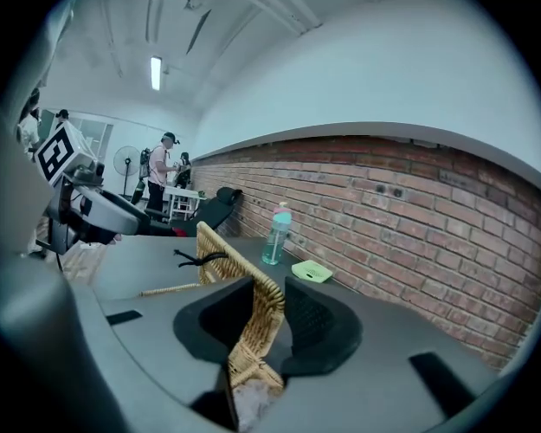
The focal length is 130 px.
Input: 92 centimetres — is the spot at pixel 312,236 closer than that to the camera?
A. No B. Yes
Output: B
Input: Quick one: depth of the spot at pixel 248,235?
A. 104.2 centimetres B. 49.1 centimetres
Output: A
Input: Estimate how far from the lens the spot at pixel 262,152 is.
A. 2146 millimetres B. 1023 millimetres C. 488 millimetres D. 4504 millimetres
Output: B
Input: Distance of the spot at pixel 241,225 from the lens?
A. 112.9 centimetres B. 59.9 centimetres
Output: A
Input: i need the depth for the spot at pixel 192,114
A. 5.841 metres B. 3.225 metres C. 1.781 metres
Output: B
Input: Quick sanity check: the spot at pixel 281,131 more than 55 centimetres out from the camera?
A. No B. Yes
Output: B
